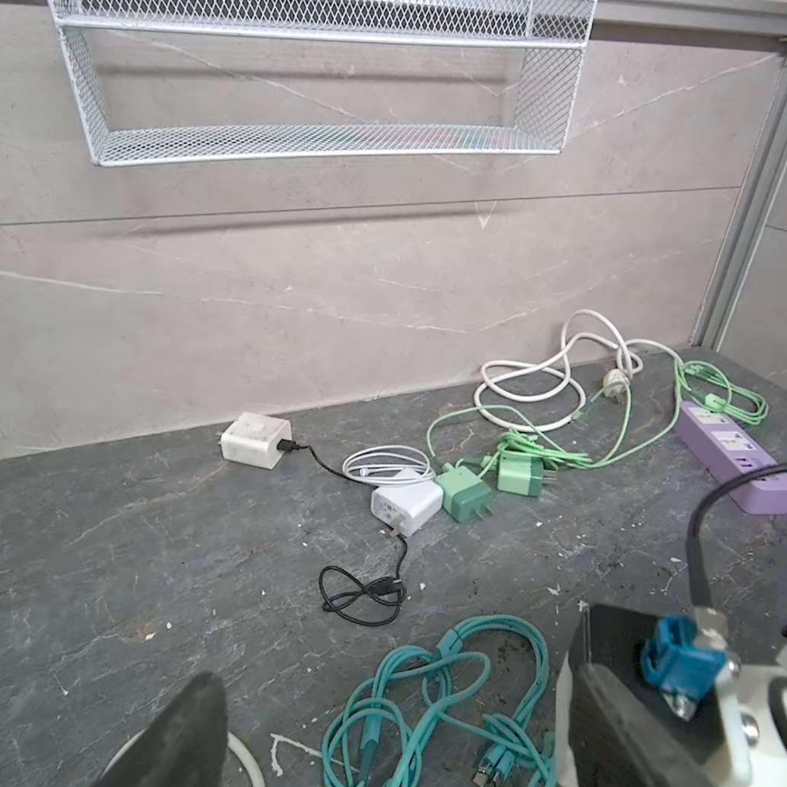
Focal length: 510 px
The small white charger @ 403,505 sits 37 centimeters from the gripper's fingertips.
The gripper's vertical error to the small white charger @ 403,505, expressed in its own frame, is 19 centimeters down.
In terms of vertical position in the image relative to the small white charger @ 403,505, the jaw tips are further down.
